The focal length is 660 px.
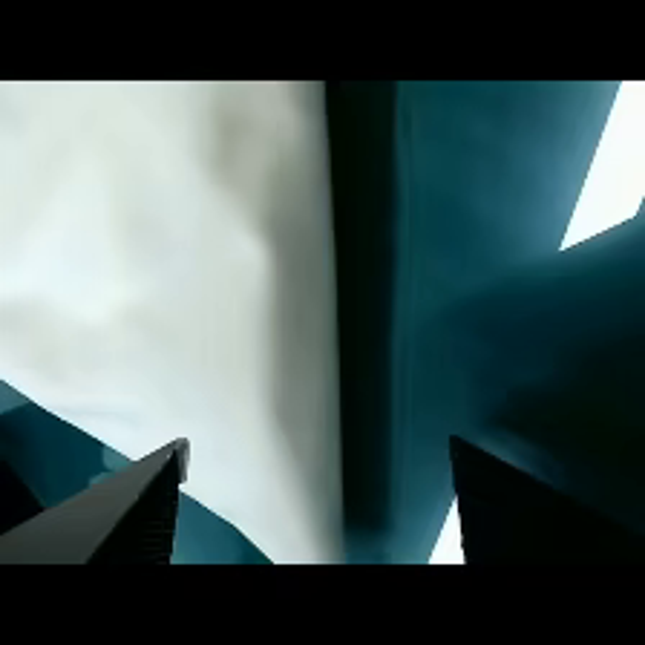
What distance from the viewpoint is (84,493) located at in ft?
0.437

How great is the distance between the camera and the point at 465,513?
0.151m

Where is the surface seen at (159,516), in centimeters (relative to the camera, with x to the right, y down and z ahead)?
(-2.7, 3.6, 14.9)

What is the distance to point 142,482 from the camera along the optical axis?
139 millimetres

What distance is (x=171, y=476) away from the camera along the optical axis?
156 mm

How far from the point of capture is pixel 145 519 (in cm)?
14.0

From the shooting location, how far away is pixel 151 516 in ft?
0.470

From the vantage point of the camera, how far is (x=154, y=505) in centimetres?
14.4

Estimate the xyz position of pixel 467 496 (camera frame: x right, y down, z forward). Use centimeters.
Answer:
(4.2, 3.1, 14.8)

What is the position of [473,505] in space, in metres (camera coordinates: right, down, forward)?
(0.043, 0.032, 0.145)

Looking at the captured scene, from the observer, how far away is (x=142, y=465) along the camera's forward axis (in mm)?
149

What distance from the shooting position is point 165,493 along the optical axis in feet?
0.499
